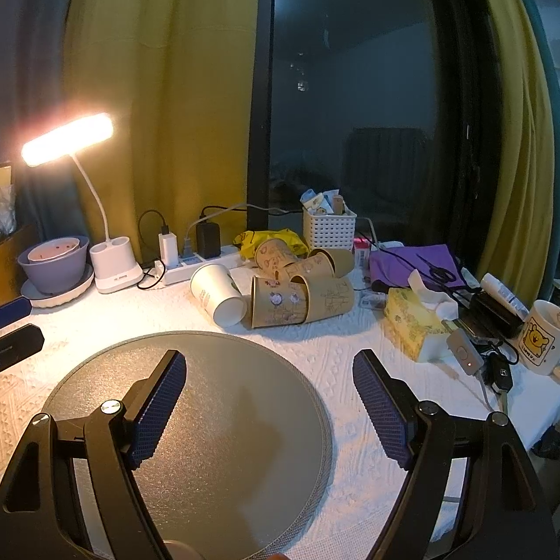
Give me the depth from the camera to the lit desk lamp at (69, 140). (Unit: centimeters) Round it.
26 cm
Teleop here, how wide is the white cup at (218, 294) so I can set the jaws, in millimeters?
58 mm
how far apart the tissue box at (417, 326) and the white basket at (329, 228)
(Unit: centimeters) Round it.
27 cm
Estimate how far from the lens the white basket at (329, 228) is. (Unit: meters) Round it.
0.51 m
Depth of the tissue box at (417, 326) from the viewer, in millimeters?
300 mm
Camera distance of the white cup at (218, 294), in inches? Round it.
14 in
